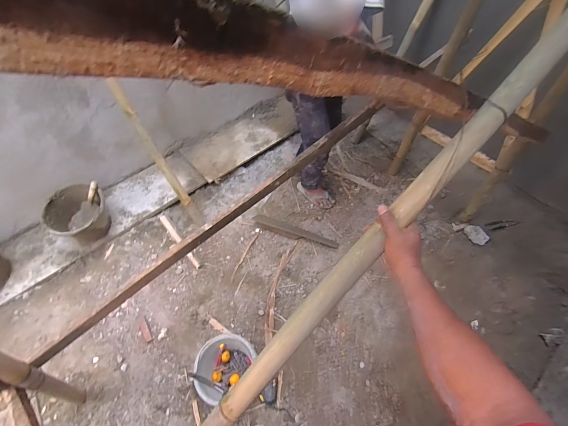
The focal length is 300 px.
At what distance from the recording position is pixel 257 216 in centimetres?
181.7

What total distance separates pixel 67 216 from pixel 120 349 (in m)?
0.751

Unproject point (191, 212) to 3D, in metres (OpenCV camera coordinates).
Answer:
(-0.524, -0.004, 1.726)

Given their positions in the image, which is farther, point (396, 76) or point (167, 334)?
point (167, 334)

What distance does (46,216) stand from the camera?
150.2 cm

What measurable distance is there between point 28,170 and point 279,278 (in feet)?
4.409

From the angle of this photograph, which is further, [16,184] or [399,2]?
[399,2]

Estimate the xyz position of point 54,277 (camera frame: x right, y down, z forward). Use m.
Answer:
(-1.153, 0.324, 1.532)

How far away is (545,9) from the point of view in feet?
3.415

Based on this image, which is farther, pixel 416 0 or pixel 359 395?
pixel 416 0

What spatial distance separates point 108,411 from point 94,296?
0.542m

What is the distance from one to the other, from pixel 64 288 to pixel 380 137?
6.855 feet

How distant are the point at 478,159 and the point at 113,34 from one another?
68.70 inches

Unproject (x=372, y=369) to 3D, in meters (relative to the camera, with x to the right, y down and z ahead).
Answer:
(0.394, 0.697, 1.351)

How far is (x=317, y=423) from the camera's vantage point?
1.255 m

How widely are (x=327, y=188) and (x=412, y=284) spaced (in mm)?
1445

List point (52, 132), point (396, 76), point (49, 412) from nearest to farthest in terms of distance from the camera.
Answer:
point (396, 76)
point (49, 412)
point (52, 132)

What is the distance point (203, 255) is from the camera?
1.678 m

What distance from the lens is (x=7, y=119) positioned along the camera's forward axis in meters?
1.311

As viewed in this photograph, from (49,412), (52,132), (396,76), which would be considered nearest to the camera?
(396,76)

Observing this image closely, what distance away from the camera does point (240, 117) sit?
2.125 m

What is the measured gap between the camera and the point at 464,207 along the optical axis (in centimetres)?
180.6

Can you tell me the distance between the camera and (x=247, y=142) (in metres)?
2.021
